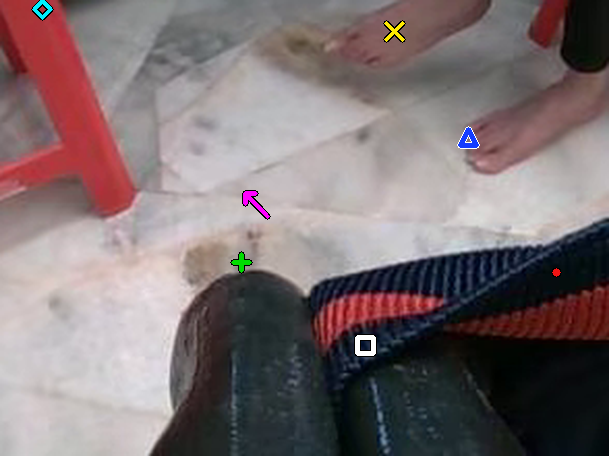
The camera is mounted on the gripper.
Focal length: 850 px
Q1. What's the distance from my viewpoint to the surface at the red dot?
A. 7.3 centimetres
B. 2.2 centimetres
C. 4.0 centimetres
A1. A.

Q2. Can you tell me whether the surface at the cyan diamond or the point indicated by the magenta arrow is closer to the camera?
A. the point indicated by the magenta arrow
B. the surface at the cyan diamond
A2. B.

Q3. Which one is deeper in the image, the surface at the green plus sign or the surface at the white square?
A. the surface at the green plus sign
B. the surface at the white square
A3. A.

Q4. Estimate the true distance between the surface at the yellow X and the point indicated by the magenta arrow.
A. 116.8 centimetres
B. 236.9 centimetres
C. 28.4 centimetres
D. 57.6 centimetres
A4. C.

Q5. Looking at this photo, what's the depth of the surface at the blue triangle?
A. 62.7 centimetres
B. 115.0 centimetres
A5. B.

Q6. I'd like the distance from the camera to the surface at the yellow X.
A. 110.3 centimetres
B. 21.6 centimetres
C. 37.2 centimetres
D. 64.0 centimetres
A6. A.

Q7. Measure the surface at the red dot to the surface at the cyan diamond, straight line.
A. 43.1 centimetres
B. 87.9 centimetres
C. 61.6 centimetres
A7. B.

